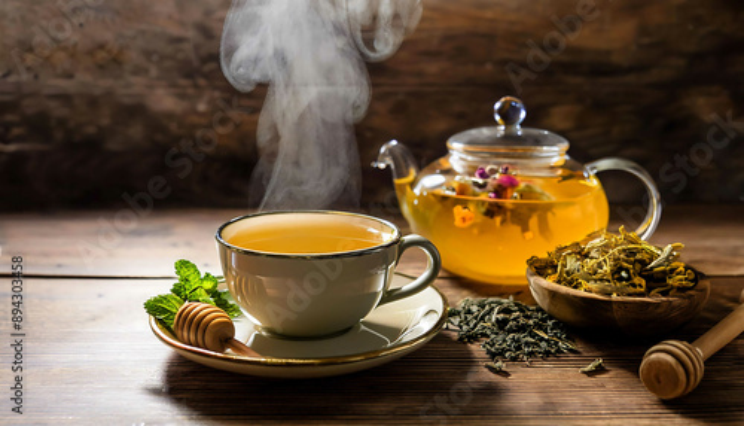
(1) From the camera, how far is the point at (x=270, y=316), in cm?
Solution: Maybe 55.7 centimetres.
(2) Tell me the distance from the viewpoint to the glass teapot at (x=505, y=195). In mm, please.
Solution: 688 millimetres.
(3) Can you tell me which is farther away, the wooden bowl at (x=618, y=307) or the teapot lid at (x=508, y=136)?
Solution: The teapot lid is further.
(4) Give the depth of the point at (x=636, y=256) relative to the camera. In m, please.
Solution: 0.614 metres.
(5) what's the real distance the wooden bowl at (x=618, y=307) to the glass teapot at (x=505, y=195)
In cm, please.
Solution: About 14.0 centimetres, straight-line.
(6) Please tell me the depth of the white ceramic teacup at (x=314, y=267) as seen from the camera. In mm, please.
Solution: I'd estimate 537 millimetres.
